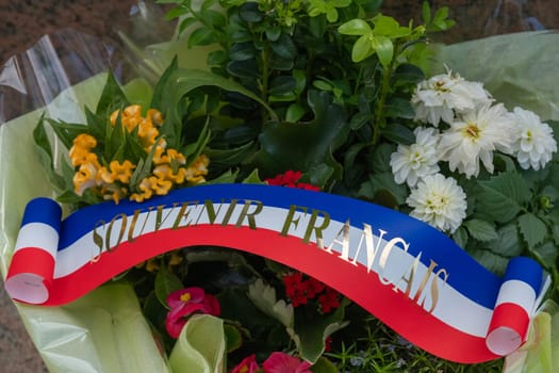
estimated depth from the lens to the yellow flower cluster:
1.22 m.
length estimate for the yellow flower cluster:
0.13 m.
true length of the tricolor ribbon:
0.48 m.
